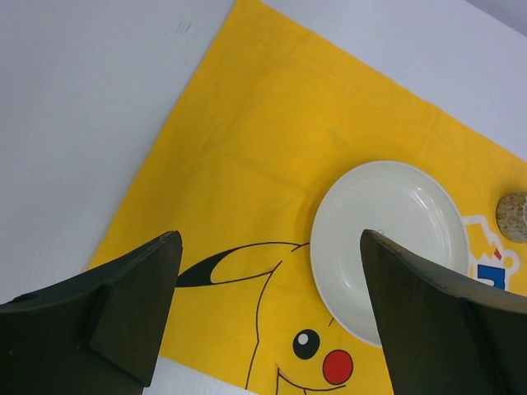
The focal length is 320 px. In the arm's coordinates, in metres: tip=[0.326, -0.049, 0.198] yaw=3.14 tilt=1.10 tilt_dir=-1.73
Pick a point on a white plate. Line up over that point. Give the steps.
White plate: pixel (395, 204)
Spot straight below the gripper: (218, 253)
Gap right in the image: about 0.202 m
Gap up in the image: about 0.056 m
Image right, in the arm's axes = (cos(yaw), sin(yaw)) = (cos(3.14), sin(3.14)) = (-1.000, 0.002)
Image up, in the arm's axes = (-sin(yaw), cos(yaw)) = (-0.002, -1.000)
Move = gap right * image right + gap up * image up = 0.202 * (-1.000, 0.002) + 0.056 * (-0.002, -1.000) = (-0.202, -0.056) m
Goal = tip + move = (0.326, -0.049) + (-0.202, -0.056) = (0.124, -0.105) m
Distance to move = sqrt((-0.202)^2 + (-0.056)^2) = 0.210 m
Lined up to begin with (within 0.02 m)? 0.210 >= 0.02, so no
